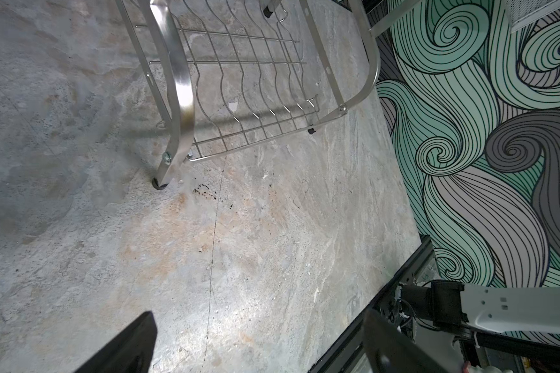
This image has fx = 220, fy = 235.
Q1. In which direction and by how much should the end effector translate sideways to align with the dish rack near <243, 67>? Reply in plain English.
A1. The TCP must translate sideways to align with the dish rack near <243, 67>, by 22 millimetres to the left.

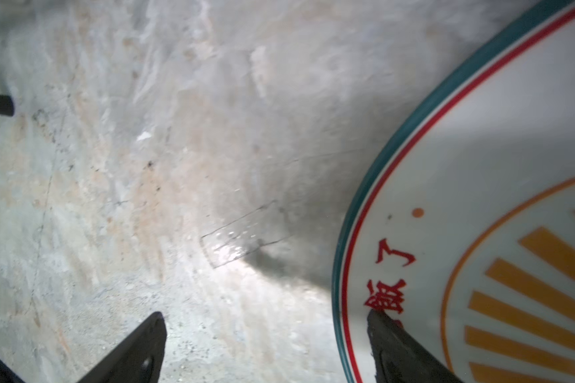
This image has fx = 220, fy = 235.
Q2. In which direction and by how much should the end effector translate sideways to align with the white plate near <456, 251>? Reply in plain English.
A2. The TCP must translate sideways to align with the white plate near <456, 251>, by 69 millimetres to the right.

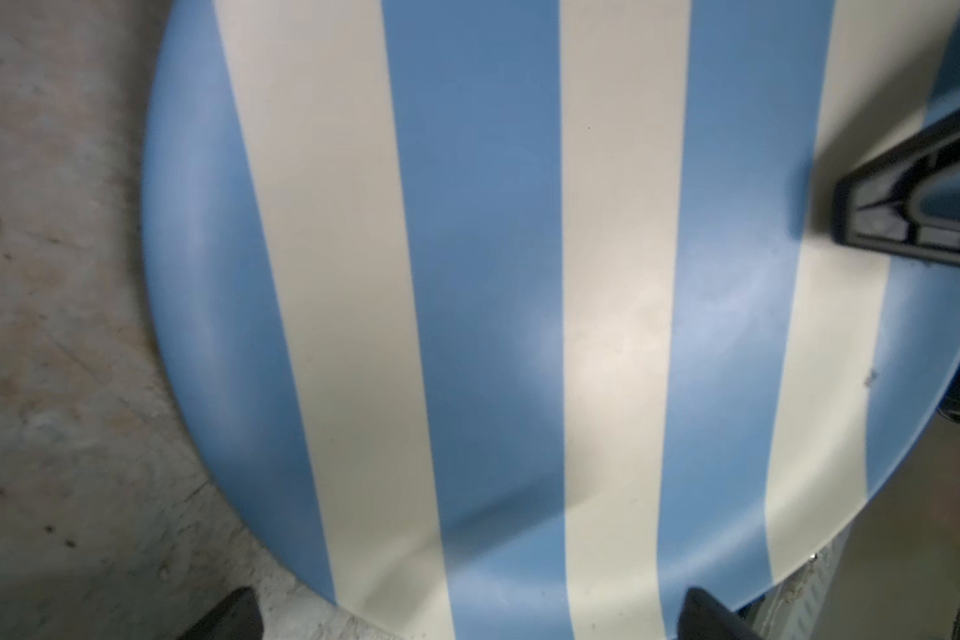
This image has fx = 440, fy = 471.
Q3. In which direction and by how much should the end effector translate sideways to align with the blue-and-white striped plate near <549, 383>? Reply in plain English.
A3. The TCP must translate sideways to align with the blue-and-white striped plate near <549, 383>, by 21 millimetres to the right.

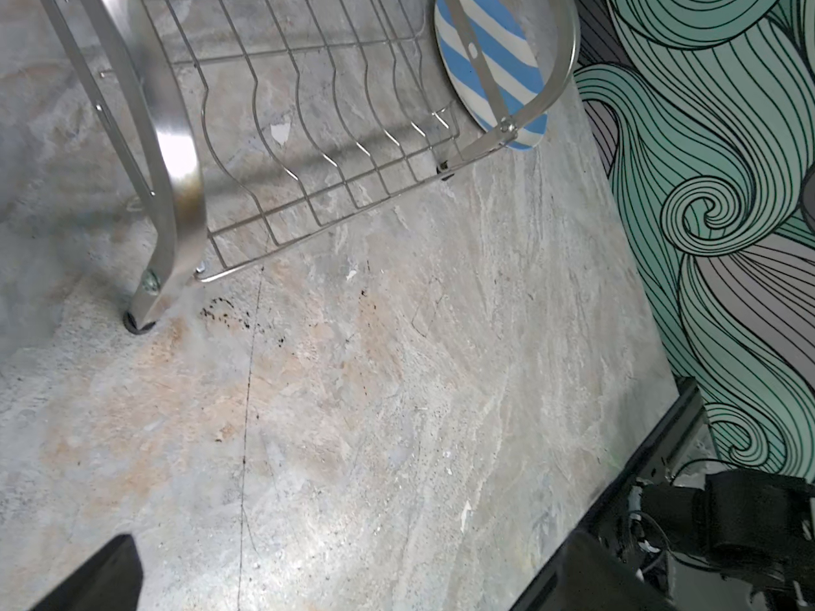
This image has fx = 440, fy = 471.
Q4. In which direction and by how much should the end effector translate sideways to align with the dish rack near <249, 41>? Reply in plain English.
A4. The TCP must translate sideways to align with the dish rack near <249, 41>, by 71 millimetres to the left.

